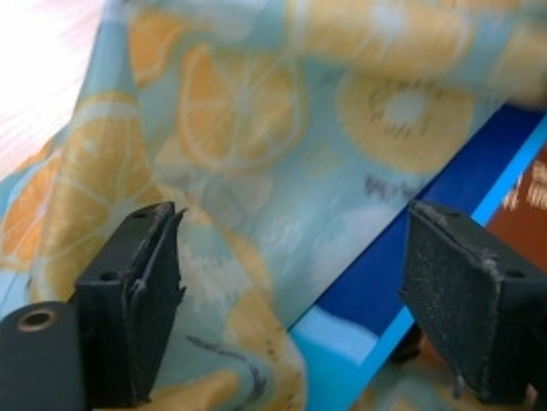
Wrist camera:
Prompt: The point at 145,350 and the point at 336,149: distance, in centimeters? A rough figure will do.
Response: 11 cm

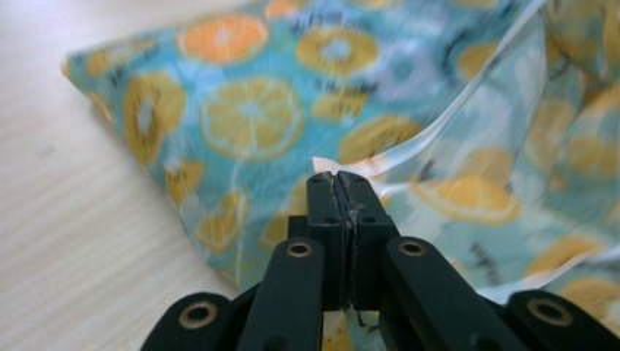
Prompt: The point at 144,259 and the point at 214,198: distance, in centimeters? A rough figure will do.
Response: 6 cm

